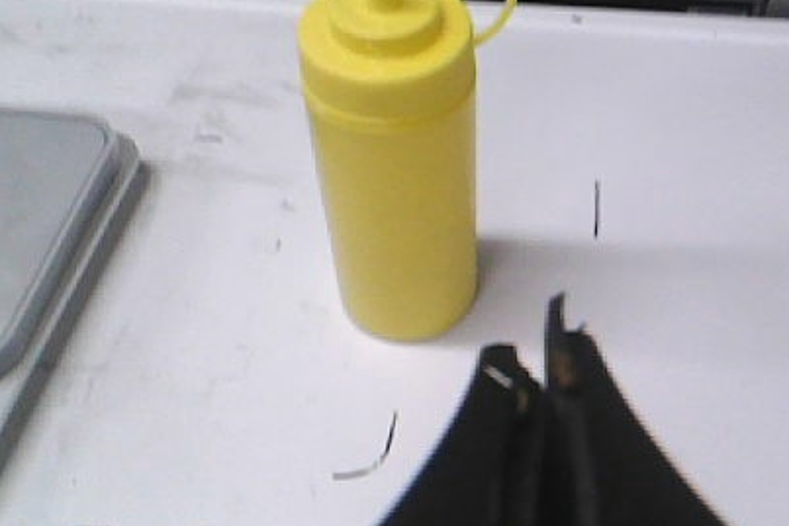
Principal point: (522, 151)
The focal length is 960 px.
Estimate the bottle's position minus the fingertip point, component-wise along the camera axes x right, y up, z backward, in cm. [-4.7, 6.9, -19.5]
